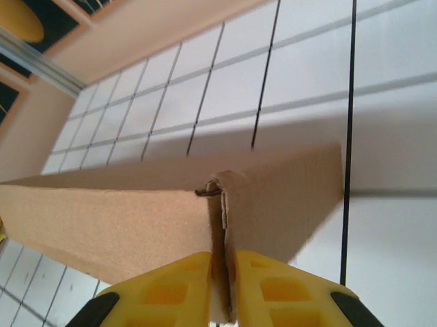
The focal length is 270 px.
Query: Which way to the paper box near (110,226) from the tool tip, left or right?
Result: left
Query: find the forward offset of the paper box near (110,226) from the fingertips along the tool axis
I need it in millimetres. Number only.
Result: 36
